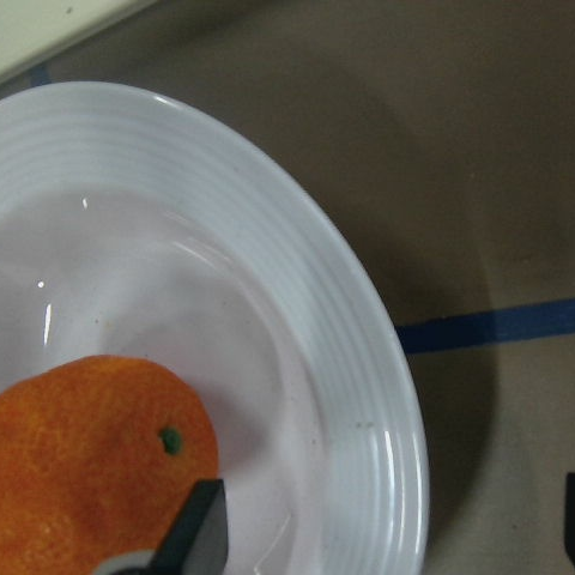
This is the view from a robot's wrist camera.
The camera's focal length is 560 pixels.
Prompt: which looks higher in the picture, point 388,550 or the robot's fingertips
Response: the robot's fingertips

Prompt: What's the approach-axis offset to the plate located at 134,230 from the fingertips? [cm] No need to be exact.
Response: 3

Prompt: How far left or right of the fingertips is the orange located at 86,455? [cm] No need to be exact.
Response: 8 left

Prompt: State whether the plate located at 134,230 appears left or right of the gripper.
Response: left

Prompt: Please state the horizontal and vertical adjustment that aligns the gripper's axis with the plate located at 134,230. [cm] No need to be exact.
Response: 8 left; 7 up

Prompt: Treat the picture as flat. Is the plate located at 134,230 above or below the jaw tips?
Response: above

